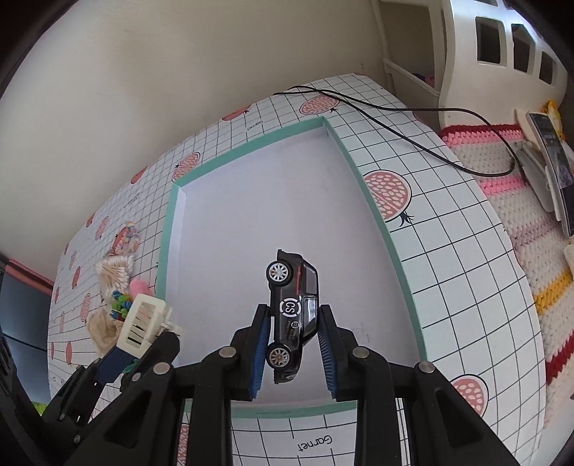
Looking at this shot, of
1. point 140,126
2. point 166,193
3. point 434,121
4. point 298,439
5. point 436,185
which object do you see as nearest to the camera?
point 298,439

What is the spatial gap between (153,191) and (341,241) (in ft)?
1.244

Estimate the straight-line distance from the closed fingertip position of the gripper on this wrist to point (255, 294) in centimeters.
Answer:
7.9

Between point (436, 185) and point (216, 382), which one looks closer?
point (216, 382)

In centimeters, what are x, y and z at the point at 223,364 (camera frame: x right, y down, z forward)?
(-2.4, 4.0, 7.0)

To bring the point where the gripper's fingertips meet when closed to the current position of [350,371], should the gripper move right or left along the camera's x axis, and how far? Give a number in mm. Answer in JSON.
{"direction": "right", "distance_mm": 21}

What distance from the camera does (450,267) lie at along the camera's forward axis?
0.153 metres

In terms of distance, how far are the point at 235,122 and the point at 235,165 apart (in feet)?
0.524

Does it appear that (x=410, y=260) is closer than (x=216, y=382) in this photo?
No

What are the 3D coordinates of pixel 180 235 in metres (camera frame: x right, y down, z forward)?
(-0.147, -0.023, 0.270)

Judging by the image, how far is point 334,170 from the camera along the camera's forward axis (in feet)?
0.751

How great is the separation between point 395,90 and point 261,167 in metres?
0.417

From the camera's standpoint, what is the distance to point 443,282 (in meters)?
0.151

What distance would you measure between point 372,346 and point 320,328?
0.071 metres

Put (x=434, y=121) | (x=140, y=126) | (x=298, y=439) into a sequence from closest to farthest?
(x=298, y=439) < (x=434, y=121) < (x=140, y=126)

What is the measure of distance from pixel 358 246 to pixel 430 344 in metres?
0.105

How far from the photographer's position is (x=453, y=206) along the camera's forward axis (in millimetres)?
171

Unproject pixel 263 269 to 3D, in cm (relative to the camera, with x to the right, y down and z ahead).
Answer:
(-2.6, 1.6, 20.9)

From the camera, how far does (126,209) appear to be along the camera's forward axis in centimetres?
39.1

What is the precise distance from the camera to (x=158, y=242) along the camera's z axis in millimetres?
290

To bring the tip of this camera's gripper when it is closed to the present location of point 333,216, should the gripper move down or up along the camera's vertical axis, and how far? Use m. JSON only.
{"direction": "up", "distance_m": 0.072}

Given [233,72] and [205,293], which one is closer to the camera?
[205,293]

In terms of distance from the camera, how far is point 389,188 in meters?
0.202

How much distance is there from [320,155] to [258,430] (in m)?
0.299

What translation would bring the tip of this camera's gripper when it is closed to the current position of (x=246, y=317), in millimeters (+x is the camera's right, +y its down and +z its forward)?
(-42, 23, 65)

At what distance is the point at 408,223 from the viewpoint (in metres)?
0.182

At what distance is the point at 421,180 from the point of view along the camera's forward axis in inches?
7.62
